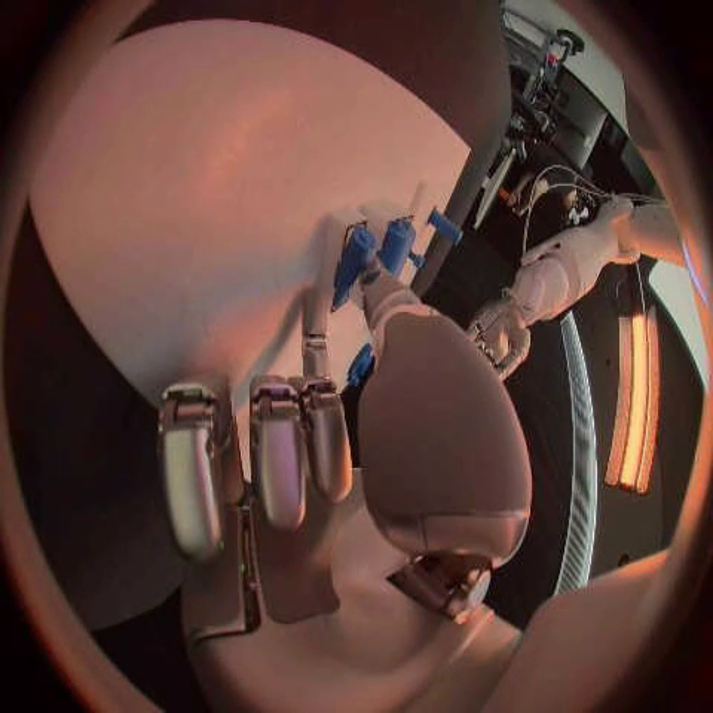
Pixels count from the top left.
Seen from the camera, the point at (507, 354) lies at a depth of 0.30 m.
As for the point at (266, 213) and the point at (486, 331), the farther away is the point at (486, 331).
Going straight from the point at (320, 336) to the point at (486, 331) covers 0.33 m.
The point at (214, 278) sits 0.07 m from the camera.
